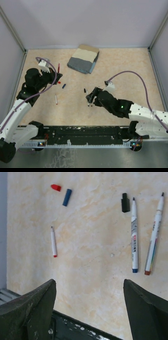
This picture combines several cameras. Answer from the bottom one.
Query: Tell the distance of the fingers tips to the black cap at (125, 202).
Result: 19.1 cm
